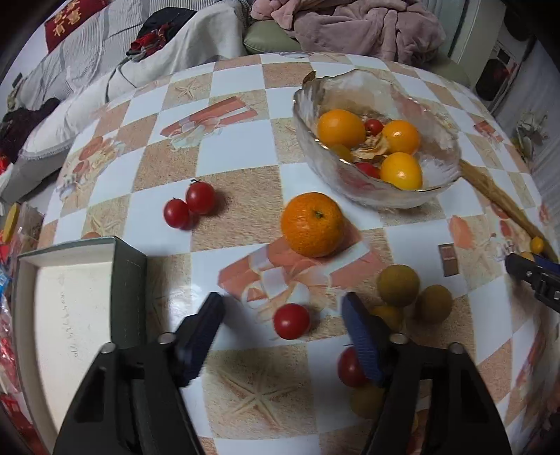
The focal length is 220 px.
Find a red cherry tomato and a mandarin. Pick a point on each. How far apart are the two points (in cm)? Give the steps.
Red cherry tomato: at (292, 320), depth ≈ 10.4 cm
Mandarin: at (312, 223), depth ≈ 11.0 cm
Difference in the image plane ≈ 5.0 cm
Depth difference = 11.0 − 10.4 = 0.6 cm
Total distance = √(difference in the image plane² + depth difference²) = √(5.0² + 0.6²) = 5.0 cm
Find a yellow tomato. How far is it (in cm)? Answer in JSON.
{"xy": [401, 169], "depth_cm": 11.9}
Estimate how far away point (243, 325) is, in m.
0.118
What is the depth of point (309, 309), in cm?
12.1
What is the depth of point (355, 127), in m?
0.137
